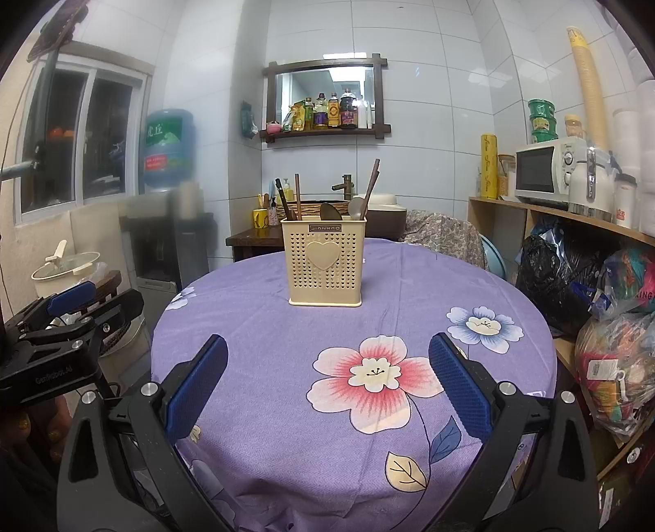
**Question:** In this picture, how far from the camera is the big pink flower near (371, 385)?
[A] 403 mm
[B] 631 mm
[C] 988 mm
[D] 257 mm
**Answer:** [D]

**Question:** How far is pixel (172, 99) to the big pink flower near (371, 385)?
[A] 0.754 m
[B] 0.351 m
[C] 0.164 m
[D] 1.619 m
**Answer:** [D]

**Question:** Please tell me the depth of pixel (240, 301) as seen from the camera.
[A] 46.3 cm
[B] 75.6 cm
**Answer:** [A]

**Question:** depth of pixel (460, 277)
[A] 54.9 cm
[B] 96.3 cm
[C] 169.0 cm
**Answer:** [A]

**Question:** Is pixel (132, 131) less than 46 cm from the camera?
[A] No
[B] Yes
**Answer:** [A]

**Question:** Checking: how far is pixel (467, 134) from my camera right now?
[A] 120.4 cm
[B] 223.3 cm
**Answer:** [A]

